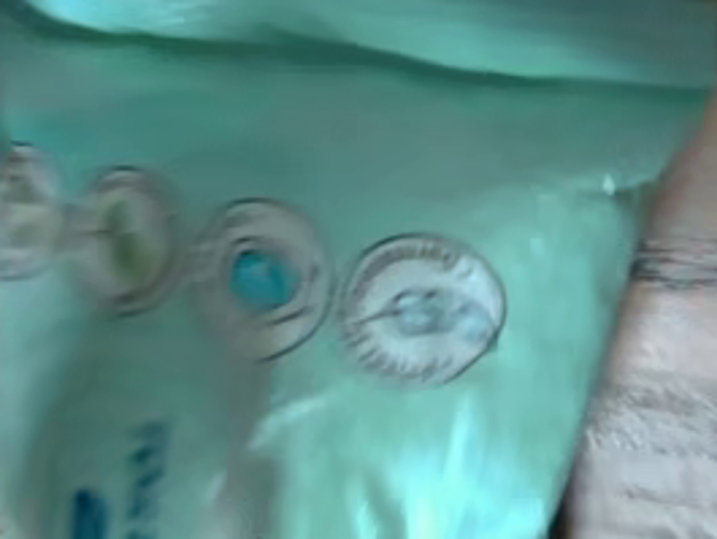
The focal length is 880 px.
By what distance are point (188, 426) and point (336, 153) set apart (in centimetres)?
3.1

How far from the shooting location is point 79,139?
0.092 m

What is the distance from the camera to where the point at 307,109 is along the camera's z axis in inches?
3.40

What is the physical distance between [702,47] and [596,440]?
0.049m

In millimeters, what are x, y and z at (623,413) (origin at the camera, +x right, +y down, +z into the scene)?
(31, 17, 104)

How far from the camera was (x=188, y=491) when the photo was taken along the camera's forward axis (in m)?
0.090

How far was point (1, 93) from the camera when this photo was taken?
9.7 cm

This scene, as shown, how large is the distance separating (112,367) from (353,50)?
0.040 m

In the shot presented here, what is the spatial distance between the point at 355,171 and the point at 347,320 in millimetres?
14

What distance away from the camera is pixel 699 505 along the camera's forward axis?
0.343ft

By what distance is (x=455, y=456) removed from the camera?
0.092 meters

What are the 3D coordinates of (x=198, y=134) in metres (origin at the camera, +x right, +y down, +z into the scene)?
(-0.016, -0.013, 0.088)

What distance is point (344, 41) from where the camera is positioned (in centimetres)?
8.7

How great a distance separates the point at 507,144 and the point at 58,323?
4.9 centimetres

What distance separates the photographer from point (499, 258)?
85mm

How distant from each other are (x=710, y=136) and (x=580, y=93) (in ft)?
0.046

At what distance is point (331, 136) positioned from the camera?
85 mm

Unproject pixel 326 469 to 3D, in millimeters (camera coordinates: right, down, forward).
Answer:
(-3, 21, 91)
